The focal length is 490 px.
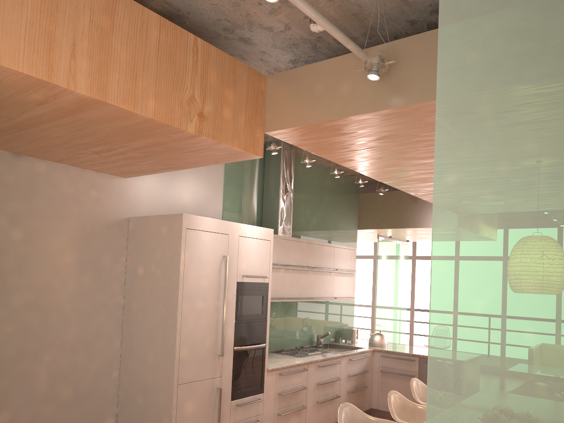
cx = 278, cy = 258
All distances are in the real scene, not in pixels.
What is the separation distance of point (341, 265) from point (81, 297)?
3561 millimetres

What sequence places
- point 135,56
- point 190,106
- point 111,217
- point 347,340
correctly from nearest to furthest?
point 135,56 → point 190,106 → point 111,217 → point 347,340

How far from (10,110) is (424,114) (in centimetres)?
231

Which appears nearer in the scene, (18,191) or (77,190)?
(18,191)

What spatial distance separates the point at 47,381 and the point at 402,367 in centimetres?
431

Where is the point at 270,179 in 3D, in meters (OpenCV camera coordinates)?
(-0.10, -0.93, 5.72)

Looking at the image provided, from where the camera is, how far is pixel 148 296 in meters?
4.12

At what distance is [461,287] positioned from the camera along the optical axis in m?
1.47

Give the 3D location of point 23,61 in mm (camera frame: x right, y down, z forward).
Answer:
(-1093, -844, 2084)

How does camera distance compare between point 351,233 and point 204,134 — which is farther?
point 351,233

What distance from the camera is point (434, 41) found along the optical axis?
8.75 feet

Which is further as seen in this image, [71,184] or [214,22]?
[71,184]

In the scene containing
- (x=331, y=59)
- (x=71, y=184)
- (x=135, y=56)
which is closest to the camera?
(x=135, y=56)

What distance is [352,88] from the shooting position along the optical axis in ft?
9.72

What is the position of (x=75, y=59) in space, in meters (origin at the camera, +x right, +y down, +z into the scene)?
(-0.95, -0.93, 2.27)

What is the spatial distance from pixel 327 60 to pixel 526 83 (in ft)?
6.22

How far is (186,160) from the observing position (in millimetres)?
3555

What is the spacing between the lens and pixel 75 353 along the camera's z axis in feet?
13.0

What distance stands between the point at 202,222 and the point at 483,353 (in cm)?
299

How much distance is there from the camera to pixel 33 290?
3693mm

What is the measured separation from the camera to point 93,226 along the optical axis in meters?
4.08

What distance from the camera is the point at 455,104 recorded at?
1515 millimetres

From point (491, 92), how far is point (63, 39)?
186 centimetres
